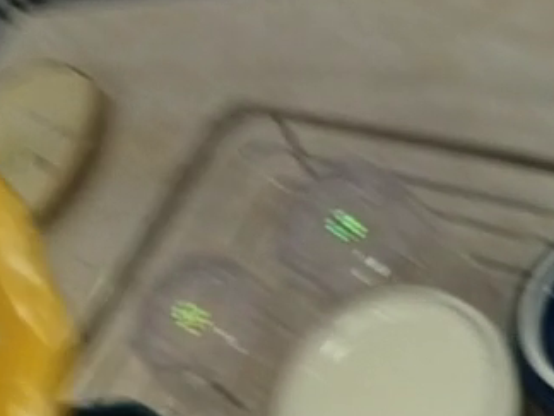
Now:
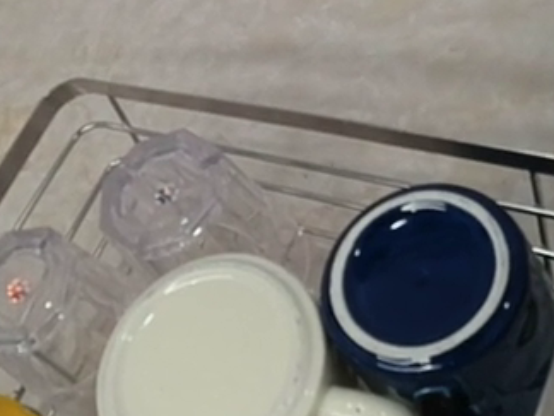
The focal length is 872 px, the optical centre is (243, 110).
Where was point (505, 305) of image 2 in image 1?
out of view
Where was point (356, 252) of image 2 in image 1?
out of view
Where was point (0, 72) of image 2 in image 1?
[152, 86]
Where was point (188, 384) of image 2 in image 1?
out of view
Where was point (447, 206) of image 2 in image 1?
out of view
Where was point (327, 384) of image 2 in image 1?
out of view
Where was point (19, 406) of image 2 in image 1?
out of view
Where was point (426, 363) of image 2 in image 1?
out of view
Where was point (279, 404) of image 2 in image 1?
out of view
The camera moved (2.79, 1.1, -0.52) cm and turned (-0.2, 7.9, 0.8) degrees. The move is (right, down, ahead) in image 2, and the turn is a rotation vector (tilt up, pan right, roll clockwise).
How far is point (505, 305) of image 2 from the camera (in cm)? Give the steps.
In image 1: out of view, so can't triangulate
Depth ≈ 29.8 cm
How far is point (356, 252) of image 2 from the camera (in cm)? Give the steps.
In image 1: out of view, so can't triangulate
Depth ≈ 33.6 cm
